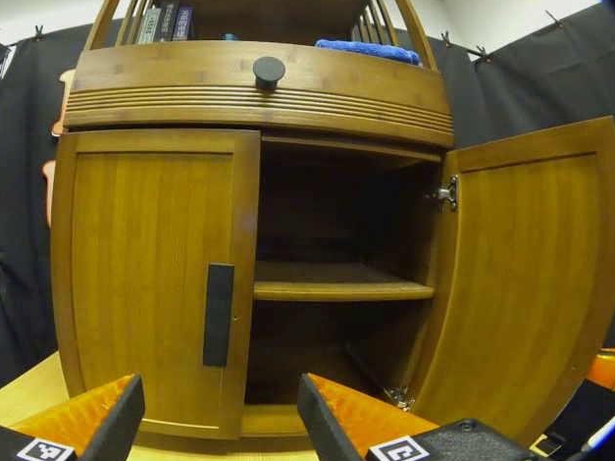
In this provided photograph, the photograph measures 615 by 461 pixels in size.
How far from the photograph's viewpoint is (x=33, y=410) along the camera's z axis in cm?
35.2

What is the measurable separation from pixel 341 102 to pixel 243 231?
9.03 inches

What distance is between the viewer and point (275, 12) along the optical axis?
675 millimetres

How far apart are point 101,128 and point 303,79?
0.28 meters

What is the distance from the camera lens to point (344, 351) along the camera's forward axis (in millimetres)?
799

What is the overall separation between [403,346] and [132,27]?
35.75 inches

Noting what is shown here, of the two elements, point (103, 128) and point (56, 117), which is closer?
point (103, 128)

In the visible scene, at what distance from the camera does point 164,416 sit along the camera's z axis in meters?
0.36

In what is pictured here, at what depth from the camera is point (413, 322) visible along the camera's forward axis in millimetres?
491

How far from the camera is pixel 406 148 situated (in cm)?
41.1

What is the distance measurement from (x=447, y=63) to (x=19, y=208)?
170.8 centimetres

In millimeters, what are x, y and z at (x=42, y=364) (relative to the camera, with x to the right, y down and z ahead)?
(-676, 430, 544)

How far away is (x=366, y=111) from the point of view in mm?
387

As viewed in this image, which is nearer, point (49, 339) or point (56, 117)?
point (56, 117)

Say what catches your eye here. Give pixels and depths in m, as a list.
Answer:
- shoe cabinet (256, 89): 0.363 m

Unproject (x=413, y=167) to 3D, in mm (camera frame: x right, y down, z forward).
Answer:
(189, -121, 518)

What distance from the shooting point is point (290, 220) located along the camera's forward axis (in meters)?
0.73

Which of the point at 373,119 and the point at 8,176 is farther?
the point at 8,176
